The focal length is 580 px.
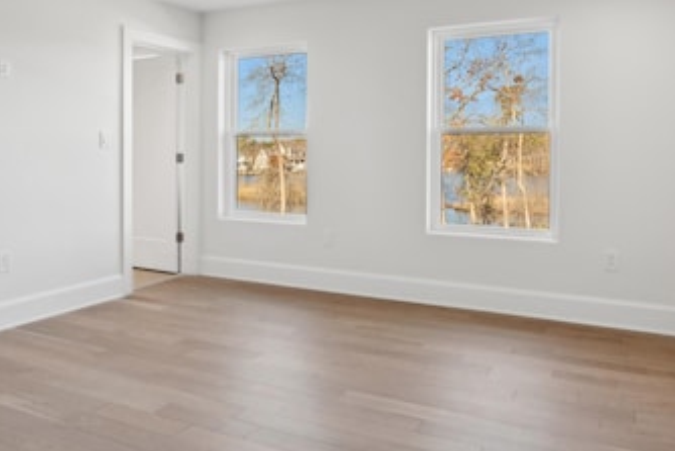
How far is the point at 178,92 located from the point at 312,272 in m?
2.10

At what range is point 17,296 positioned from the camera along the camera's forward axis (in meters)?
4.01

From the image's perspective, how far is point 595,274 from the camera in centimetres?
398

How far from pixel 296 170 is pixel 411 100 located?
126cm

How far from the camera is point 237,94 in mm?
5336

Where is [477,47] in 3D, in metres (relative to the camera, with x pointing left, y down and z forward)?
(-1.06, -1.35, 4.26)

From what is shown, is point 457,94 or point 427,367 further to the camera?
point 457,94

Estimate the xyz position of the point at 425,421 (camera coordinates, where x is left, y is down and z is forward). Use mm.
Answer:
(-380, 829, 2630)

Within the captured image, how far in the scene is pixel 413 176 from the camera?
4508 millimetres

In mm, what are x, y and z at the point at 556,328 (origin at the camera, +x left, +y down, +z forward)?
(-1445, 659, 3938)

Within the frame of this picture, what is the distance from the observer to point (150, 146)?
5563 millimetres

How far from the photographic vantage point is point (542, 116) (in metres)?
4.07

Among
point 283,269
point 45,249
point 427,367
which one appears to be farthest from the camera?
point 283,269

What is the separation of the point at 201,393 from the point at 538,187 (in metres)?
2.65

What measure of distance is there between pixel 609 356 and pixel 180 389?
2.35 meters

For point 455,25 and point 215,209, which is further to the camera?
point 215,209

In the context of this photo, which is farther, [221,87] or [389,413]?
[221,87]

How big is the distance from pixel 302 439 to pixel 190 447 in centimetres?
44

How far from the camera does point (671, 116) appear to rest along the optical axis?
3630 millimetres

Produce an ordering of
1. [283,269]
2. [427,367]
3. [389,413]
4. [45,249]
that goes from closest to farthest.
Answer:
[389,413], [427,367], [45,249], [283,269]

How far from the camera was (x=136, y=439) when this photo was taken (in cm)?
247

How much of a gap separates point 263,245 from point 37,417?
2736mm

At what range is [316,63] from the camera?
4.77 meters
